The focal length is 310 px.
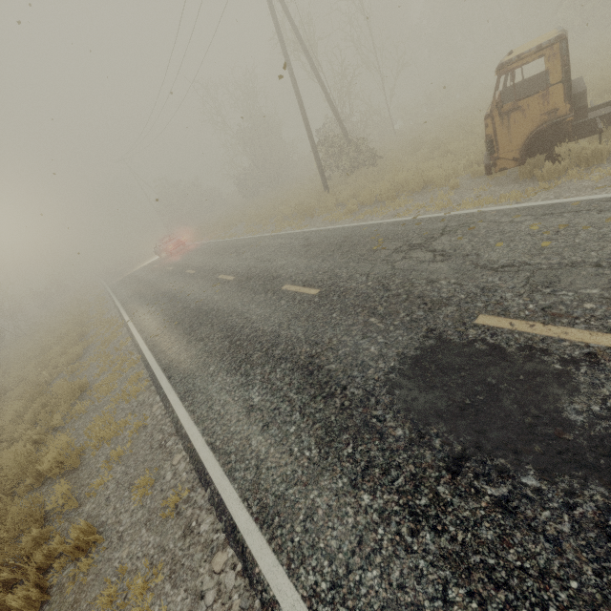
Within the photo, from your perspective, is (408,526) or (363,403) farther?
(363,403)

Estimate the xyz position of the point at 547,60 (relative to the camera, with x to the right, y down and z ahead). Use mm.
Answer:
(4827, -4885, 6094)

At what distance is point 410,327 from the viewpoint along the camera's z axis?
177 inches

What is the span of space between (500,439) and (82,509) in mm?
6177

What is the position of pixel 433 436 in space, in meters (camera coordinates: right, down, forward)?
(1.28, 1.31, 3.05)

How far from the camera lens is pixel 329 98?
15953 mm

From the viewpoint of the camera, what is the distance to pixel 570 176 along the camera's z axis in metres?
6.40

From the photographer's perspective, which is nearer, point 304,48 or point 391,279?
point 391,279

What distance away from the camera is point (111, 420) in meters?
6.88

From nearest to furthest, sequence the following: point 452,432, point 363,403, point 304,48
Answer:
point 452,432 → point 363,403 → point 304,48

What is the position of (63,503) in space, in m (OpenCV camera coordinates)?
(-4.21, 3.44, 5.31)

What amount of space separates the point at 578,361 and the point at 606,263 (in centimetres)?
175

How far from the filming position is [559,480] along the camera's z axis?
7.64 ft

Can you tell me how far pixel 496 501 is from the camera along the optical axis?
2.41 meters

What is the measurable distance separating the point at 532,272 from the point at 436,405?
2.54 meters

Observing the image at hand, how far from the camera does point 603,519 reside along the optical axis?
2.06 metres

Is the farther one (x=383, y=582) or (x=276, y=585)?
(x=276, y=585)

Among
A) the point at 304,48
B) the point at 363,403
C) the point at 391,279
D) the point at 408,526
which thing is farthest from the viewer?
the point at 304,48

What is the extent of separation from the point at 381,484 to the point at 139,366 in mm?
8064

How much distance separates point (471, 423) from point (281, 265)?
24.5 ft

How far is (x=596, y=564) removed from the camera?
6.33ft
